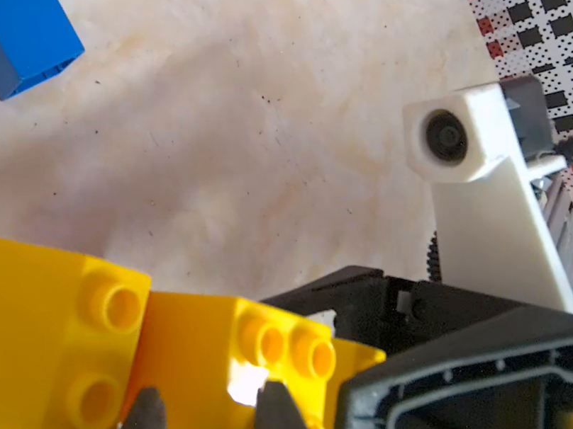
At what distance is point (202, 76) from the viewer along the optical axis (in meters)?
0.27

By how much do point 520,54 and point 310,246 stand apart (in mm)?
430

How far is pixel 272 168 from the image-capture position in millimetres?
307

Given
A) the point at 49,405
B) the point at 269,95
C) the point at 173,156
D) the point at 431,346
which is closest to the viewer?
the point at 49,405

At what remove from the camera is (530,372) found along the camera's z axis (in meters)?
0.14

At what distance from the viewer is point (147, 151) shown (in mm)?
242

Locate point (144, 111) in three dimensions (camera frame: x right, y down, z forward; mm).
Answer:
(-76, -52, 241)

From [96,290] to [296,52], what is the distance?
0.27m

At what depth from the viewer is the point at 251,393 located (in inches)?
4.22

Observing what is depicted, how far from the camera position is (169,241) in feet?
0.81

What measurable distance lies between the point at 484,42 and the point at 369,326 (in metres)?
0.45

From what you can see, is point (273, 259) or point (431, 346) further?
point (273, 259)

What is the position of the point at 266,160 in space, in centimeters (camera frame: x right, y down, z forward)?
(-1.5, -3.3, 30.4)

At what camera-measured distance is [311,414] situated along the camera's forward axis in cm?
11.9

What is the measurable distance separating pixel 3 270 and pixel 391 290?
0.17 metres

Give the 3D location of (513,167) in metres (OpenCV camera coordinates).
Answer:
(0.076, -0.017, 0.181)

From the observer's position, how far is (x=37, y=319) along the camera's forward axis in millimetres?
89

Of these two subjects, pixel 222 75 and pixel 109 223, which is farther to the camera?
pixel 222 75

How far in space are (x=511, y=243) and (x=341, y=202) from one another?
17.0 cm

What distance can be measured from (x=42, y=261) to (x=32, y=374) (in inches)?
0.77

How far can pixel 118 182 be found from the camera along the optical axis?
0.750ft

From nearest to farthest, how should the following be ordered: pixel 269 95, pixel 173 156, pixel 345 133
1. pixel 173 156
2. pixel 269 95
3. pixel 345 133

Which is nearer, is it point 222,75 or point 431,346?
point 431,346
